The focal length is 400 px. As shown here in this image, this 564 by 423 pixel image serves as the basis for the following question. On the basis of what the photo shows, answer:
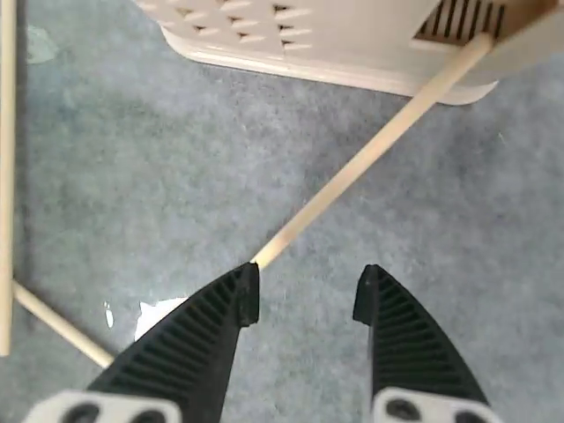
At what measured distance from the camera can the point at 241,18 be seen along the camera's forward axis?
120 millimetres

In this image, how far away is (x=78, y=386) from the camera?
0.629ft

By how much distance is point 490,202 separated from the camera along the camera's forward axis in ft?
0.564

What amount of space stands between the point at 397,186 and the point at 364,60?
0.187 ft

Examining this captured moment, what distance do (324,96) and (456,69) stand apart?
0.226 feet

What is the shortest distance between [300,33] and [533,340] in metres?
0.163

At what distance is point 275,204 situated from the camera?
0.177m

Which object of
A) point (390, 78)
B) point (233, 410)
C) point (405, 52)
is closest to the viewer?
point (405, 52)

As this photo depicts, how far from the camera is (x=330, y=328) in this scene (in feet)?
0.596

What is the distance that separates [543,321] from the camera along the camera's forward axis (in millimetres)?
176

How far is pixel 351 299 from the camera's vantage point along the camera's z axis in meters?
0.180

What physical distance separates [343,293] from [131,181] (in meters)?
0.108

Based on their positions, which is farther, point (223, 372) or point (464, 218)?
point (464, 218)

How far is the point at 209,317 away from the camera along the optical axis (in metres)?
0.103

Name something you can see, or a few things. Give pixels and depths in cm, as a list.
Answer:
- basket [335,45]: 13.0 cm

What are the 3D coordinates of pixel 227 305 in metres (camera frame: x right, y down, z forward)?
(-0.017, 0.026, 0.110)

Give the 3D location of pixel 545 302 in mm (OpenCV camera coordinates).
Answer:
(112, 40, 175)

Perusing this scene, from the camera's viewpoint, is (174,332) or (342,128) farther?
(342,128)
